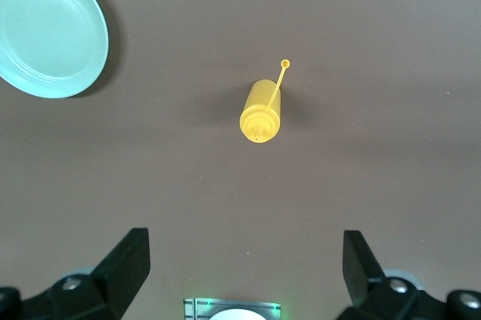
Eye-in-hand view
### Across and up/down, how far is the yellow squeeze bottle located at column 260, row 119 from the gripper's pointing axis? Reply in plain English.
Move 0.1 cm to the right and 3.4 cm up.

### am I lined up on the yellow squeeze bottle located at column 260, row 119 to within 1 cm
no

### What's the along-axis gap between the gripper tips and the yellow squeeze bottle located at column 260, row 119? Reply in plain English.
Approx. 20.6 cm.

